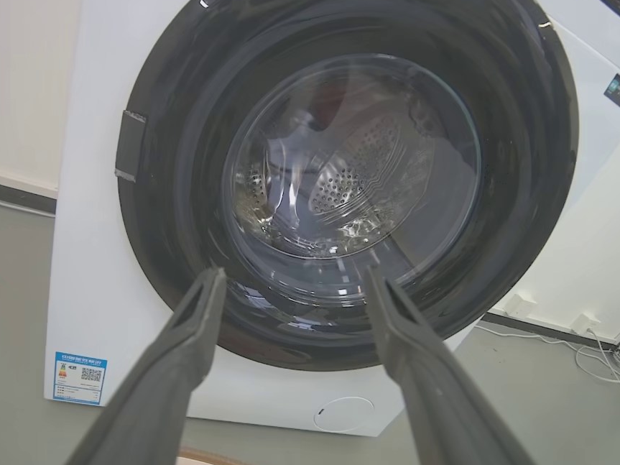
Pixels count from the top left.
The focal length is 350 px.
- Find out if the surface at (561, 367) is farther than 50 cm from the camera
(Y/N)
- Y
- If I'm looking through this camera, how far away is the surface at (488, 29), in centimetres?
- About 30.1 cm from the camera.
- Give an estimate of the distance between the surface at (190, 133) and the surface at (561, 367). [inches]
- Roughly 54.8 in in a straight line.
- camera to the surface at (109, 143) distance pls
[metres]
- It's 0.330 m away.
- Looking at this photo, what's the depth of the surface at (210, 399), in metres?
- Approximately 0.541 m.
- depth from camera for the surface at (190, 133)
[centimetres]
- 32.3 cm.
